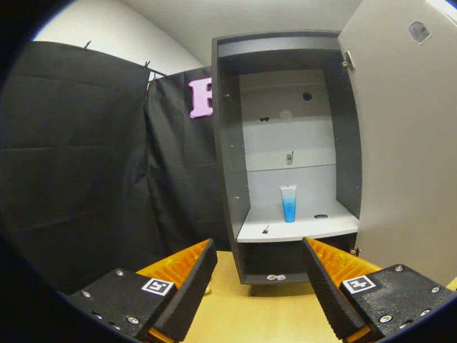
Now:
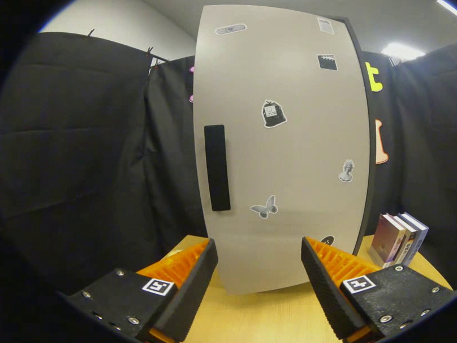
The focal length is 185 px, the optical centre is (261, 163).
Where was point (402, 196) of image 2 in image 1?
hidden
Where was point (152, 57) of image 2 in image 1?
[150, 71]
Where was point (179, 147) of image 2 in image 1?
[182, 163]
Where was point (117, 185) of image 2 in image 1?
[122, 202]
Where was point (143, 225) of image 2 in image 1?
[150, 242]
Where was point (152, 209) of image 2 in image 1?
[158, 225]
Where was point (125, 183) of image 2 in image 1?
[129, 200]
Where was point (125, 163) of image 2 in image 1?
[128, 180]
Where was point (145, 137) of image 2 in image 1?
[147, 154]
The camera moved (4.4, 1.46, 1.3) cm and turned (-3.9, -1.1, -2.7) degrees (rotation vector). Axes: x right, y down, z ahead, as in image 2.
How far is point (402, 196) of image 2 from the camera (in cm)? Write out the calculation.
In image 1: hidden, so can't triangulate
Estimated depth: about 89.6 cm
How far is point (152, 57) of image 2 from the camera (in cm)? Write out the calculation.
In image 1: (150, 71)
Lens distortion: too large to triangulate
Estimated depth: about 102.6 cm
